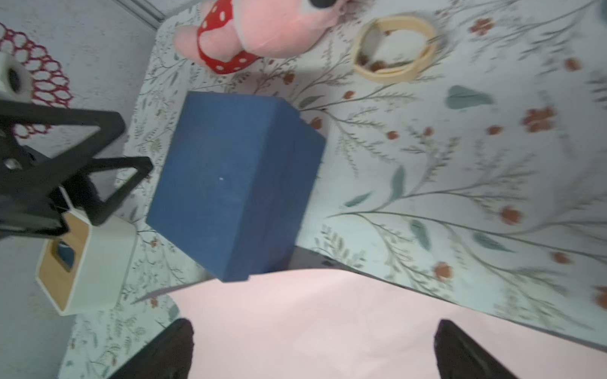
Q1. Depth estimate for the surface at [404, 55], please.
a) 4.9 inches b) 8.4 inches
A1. b

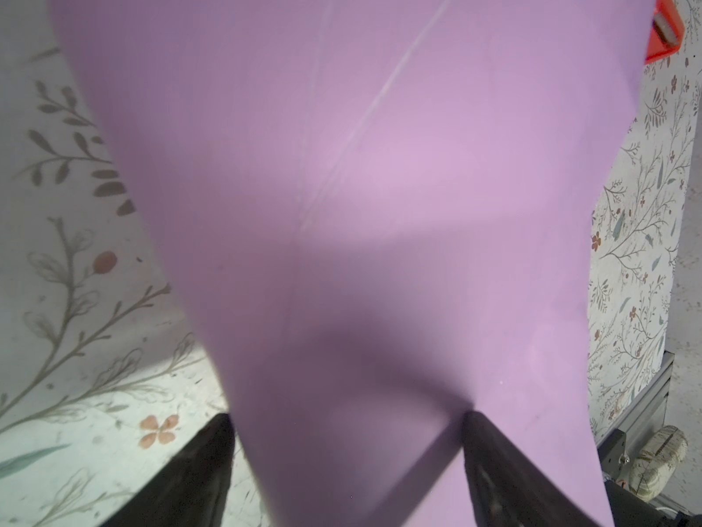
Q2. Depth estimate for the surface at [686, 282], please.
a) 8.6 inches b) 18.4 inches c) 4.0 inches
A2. b

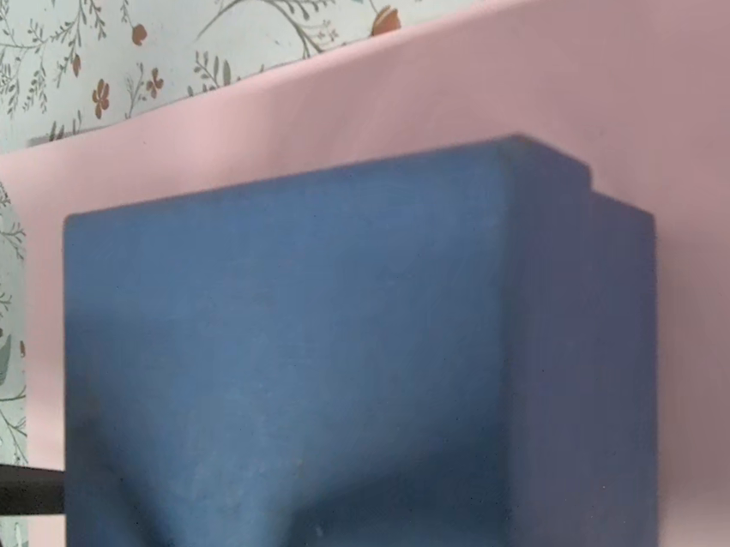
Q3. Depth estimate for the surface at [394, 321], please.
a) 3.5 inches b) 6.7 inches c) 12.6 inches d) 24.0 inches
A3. a

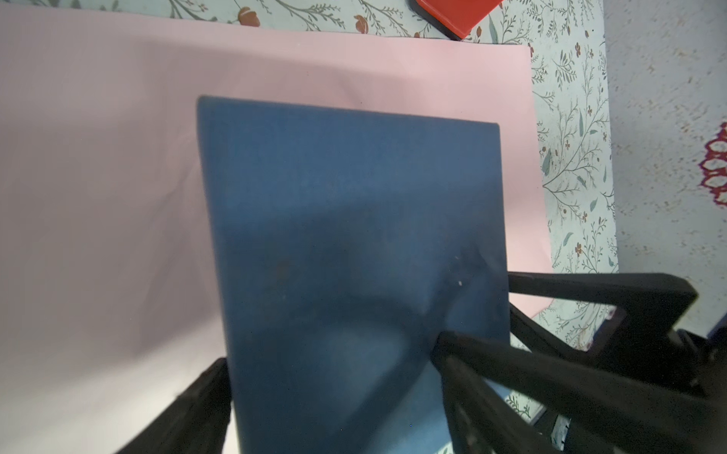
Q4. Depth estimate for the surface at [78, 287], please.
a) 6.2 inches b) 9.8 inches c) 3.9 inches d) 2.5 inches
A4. c

